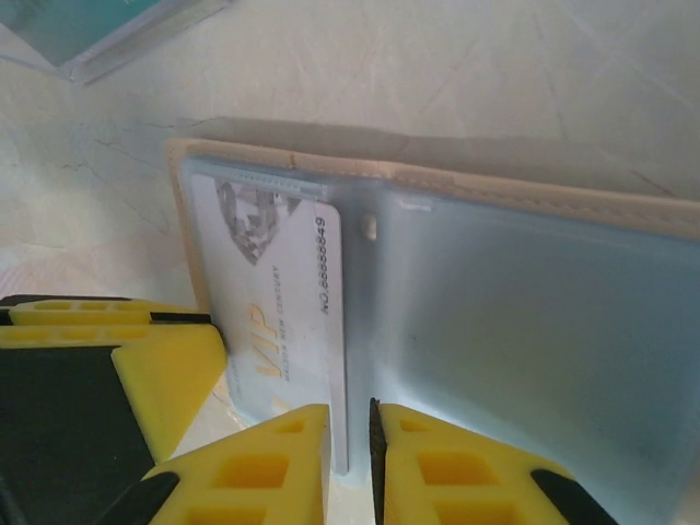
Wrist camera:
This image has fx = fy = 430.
The side offset from the fingertips to the white card at [287, 295] works out to 1.7 centimetres to the left.
The fingertips would draw level with the white card at [287, 295] after a forward move of 3.2 centimetres.
Measured in the wrist cam image, the white card at [287, 295]'s vertical distance from the end effector's aim line is 1.4 centimetres up.
